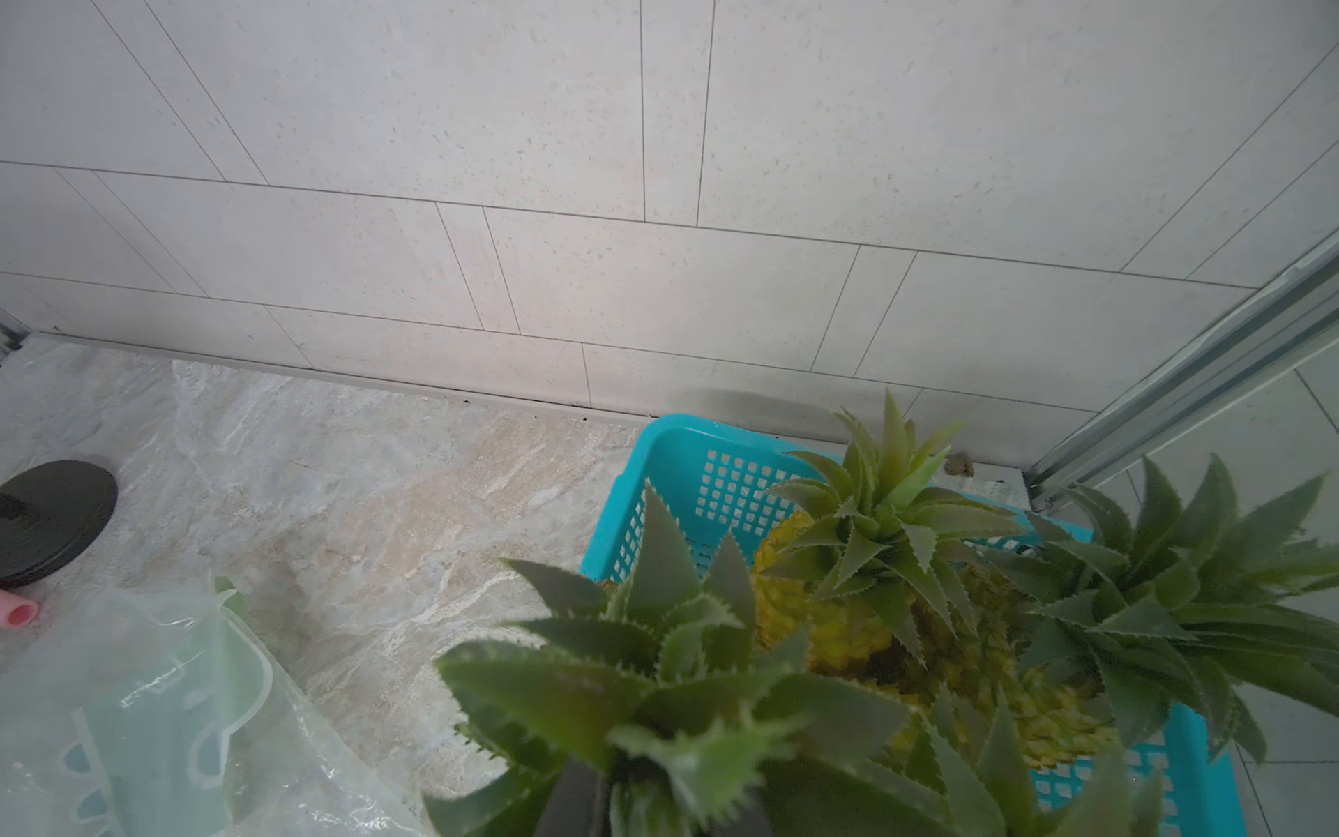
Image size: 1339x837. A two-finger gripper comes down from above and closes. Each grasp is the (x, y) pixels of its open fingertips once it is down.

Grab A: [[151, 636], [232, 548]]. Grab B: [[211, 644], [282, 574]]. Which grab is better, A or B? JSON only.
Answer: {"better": "B", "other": "slips"}

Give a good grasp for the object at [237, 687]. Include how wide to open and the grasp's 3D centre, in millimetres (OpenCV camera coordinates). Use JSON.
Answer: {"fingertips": [[173, 684], [266, 587]], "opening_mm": 79, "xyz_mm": [-332, 136, 364]}

